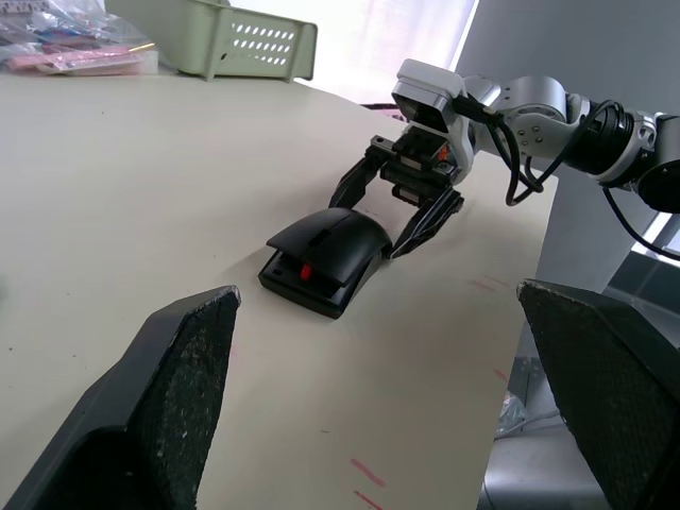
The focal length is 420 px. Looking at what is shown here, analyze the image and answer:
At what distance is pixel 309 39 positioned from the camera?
2.840 ft

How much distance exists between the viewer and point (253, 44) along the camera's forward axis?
2.508 ft

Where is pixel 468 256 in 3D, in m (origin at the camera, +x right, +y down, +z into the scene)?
(0.109, 0.002, 0.355)

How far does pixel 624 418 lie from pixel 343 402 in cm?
13.7

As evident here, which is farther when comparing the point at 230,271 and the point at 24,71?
the point at 24,71

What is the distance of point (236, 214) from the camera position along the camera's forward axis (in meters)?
0.328

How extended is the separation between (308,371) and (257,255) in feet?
0.352

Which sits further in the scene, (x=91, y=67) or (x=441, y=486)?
(x=91, y=67)

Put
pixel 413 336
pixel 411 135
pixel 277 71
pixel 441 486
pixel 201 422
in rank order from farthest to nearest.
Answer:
pixel 277 71 > pixel 411 135 > pixel 413 336 > pixel 441 486 > pixel 201 422

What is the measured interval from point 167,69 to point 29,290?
0.600 m

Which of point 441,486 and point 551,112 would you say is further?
point 551,112

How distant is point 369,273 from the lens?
0.281 meters

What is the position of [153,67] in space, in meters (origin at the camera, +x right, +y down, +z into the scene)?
(-0.292, -0.293, 0.650)

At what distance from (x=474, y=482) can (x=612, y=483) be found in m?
0.113

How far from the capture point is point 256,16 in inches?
28.64

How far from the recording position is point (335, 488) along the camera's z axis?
0.153 metres

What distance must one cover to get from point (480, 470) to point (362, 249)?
0.141 metres

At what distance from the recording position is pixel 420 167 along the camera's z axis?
1.060 feet

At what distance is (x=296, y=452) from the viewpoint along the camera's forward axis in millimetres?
162

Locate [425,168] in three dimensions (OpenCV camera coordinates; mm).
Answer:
(66, -66, 321)

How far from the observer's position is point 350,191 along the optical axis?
1.102 ft

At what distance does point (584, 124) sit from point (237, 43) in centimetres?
60.8

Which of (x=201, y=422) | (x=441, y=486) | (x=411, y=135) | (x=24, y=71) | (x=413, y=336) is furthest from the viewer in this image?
(x=24, y=71)
